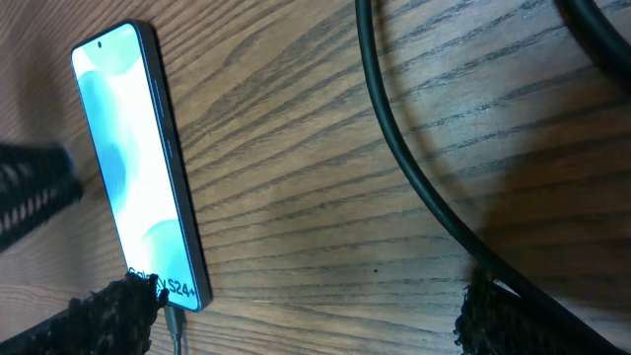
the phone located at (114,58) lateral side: left
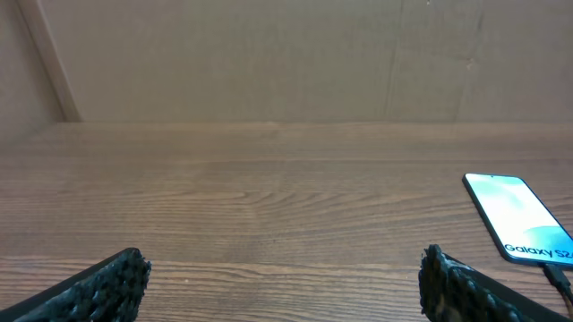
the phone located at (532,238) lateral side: right
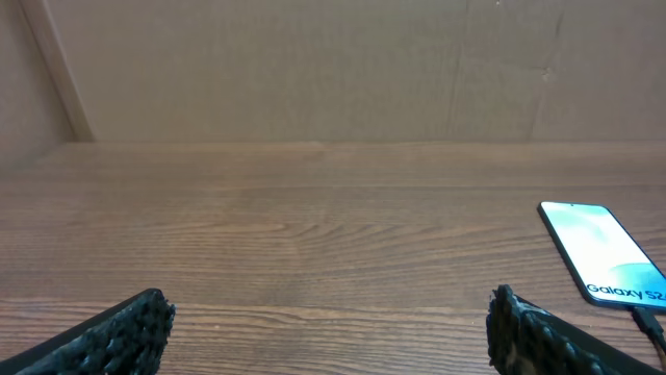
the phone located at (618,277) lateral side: right
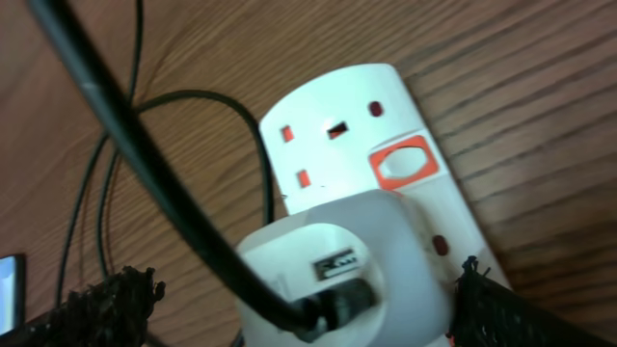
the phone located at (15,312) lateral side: left
